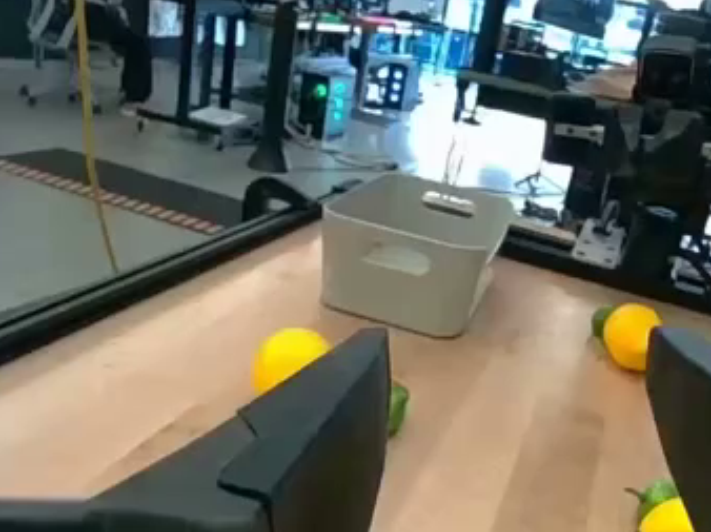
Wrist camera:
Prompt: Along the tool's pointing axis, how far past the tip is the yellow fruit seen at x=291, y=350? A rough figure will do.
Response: 10 in

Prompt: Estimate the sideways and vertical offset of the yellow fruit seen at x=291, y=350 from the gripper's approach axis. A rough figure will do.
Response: 4 in left; 5 in down

